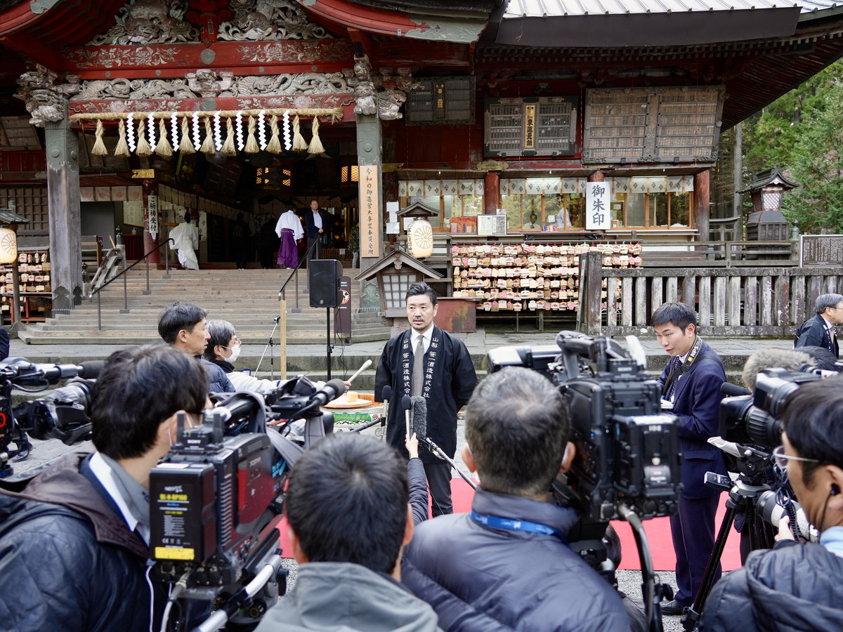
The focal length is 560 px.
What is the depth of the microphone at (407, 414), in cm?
354.6
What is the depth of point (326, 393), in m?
2.283
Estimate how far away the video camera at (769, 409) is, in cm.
185.4
